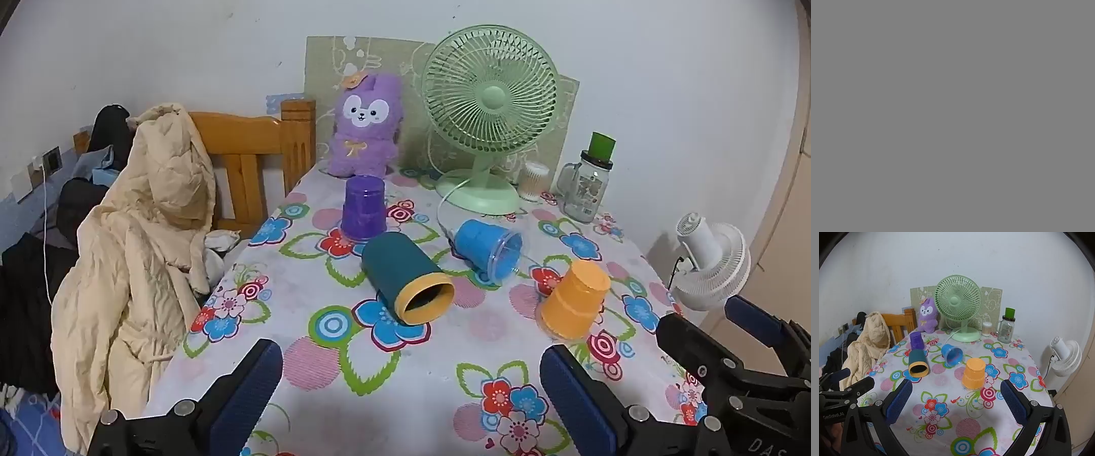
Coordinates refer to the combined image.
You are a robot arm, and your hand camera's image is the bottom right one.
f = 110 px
The purple cup near <917, 340> lies at a distance from the orange cup near <974, 373> of about 29.4cm.
The true length of the orange cup near <974, 373>, not its pixel size, is 9.2cm.
From the viewpoint of this photo, the purple cup near <917, 340> is 43.9cm away.
Along the camera's viewing axis, the orange cup near <974, 373> is 26.5cm out.
A gripper closing on the orange cup near <974, 373> needs an opening of about 5.9cm.
